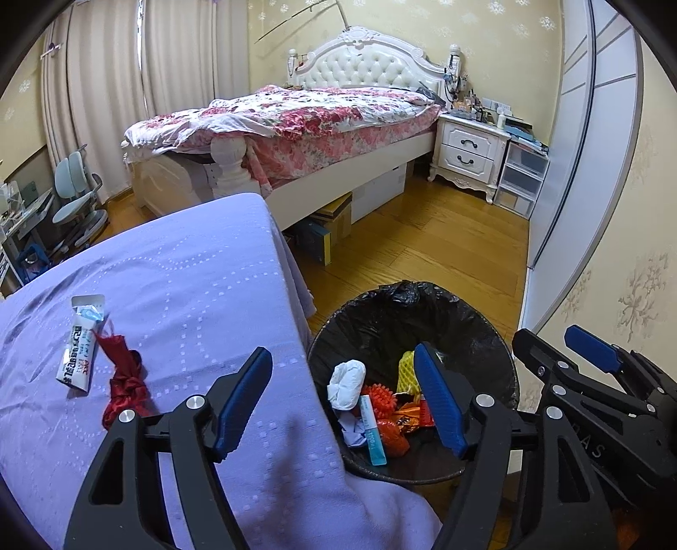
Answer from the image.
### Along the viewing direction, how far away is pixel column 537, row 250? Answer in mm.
1038 mm

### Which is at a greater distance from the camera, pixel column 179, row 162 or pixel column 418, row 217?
Pixel column 418, row 217

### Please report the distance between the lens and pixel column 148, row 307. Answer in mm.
182 mm

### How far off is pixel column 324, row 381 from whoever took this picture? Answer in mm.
306 mm

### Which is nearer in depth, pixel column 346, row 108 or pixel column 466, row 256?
Pixel column 346, row 108

